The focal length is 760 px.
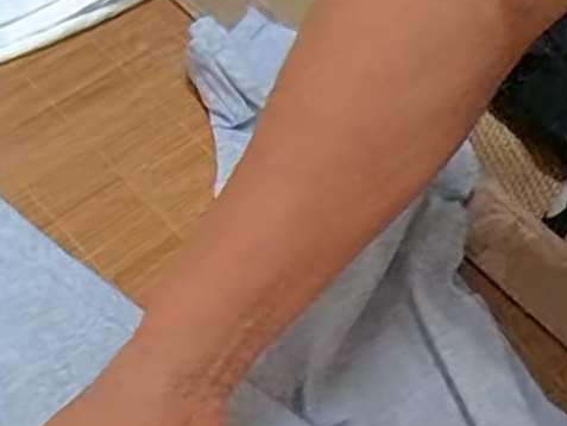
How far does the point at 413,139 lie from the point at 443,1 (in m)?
0.055

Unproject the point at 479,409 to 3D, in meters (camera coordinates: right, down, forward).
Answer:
(0.115, 0.116, 0.453)

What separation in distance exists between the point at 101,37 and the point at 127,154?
11.0cm

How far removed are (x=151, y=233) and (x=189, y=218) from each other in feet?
0.099

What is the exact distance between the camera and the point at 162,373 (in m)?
0.313

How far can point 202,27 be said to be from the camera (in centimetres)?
54.4

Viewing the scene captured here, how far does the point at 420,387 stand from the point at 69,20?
0.374 m

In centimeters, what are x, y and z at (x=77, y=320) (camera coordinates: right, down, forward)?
(-12.8, 6.7, 46.2)

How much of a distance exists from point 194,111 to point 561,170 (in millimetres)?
428

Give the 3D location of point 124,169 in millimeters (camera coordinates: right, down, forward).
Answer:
(-114, -30, 540)

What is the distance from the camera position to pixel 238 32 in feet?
1.997

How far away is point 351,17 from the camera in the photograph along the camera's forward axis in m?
0.310

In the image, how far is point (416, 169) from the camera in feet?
1.085

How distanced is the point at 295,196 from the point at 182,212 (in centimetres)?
21.7

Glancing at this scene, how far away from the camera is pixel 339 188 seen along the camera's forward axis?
0.322 m

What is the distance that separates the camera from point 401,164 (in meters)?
0.327

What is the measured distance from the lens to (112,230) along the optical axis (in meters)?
0.509

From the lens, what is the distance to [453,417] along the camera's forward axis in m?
0.465
